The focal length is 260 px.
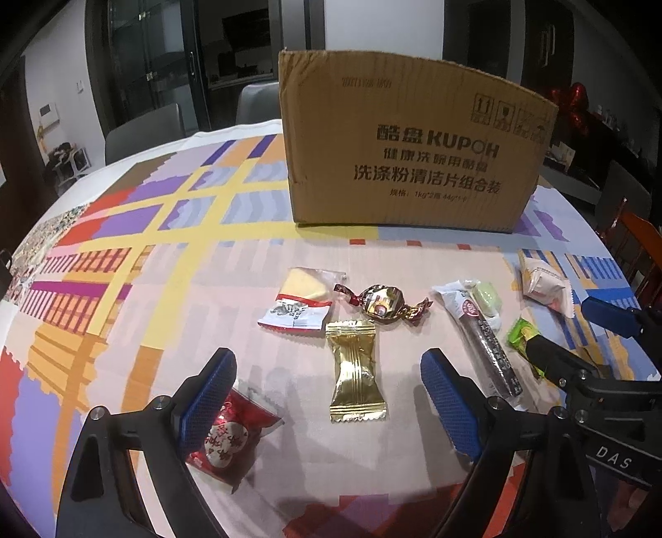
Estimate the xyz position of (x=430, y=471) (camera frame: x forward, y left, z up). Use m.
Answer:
(0.098, -0.054, -0.100)

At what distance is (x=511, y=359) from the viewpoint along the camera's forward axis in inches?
5.32

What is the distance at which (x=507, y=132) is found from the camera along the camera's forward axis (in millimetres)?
138

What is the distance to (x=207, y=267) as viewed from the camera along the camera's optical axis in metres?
0.199

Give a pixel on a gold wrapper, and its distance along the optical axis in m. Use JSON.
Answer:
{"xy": [356, 373], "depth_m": 0.135}

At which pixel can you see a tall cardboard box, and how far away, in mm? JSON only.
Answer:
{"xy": [414, 149], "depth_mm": 164}

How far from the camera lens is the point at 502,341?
0.476 feet

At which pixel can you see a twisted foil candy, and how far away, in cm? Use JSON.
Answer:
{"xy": [383, 304], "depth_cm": 15.5}

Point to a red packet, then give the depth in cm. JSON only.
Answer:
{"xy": [232, 435], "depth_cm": 10.0}

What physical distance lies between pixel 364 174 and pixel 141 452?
252mm

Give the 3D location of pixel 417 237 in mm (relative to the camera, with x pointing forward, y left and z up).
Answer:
(216, -80, 39)

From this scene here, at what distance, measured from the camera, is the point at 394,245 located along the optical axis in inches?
8.24

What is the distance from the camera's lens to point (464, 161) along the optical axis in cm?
16.5

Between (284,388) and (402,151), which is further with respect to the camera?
(402,151)

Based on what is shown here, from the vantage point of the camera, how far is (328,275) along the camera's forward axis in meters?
0.181

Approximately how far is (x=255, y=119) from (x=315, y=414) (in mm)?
674

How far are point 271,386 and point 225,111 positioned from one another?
142.02 inches

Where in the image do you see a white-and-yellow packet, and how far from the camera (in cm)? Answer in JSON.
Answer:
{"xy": [300, 302], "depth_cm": 16.2}

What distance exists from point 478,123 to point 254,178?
266mm

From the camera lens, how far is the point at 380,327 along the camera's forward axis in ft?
0.522

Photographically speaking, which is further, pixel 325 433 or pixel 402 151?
pixel 402 151
